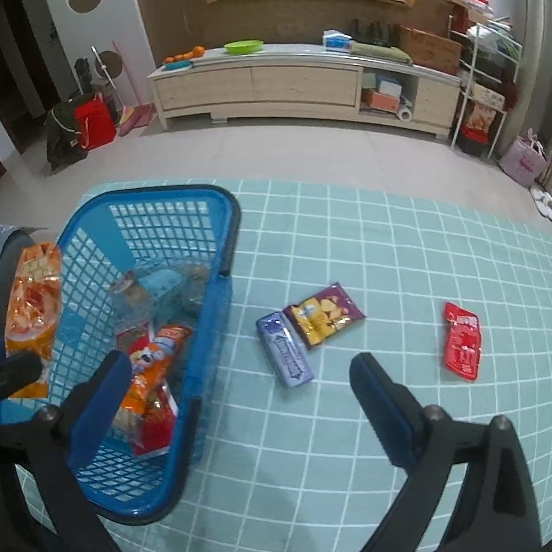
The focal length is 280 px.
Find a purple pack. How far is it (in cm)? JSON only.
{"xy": [284, 349], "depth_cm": 25.3}
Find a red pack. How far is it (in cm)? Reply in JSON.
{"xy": [461, 340], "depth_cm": 23.3}
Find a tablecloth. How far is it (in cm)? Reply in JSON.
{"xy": [399, 257], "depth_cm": 31.0}
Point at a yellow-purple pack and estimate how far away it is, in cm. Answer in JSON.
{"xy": [323, 315], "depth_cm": 27.8}
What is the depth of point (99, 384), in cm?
7.9
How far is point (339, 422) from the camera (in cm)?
22.3
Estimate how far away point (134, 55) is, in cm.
127.2
